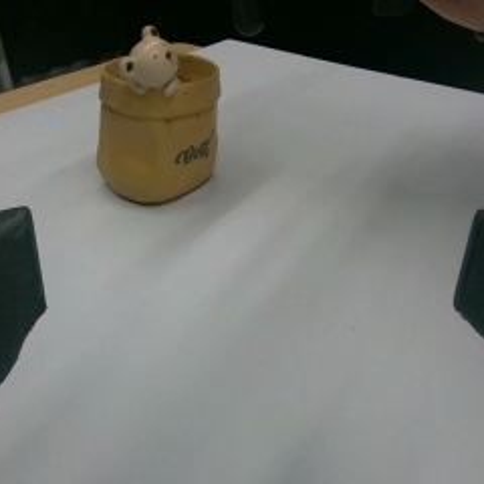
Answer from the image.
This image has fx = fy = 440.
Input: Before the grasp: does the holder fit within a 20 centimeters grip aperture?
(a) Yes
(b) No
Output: (a) Yes
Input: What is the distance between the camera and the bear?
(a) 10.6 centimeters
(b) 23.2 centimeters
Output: (b) 23.2 centimeters
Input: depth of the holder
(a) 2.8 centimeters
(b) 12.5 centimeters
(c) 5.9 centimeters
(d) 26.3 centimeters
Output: (d) 26.3 centimeters
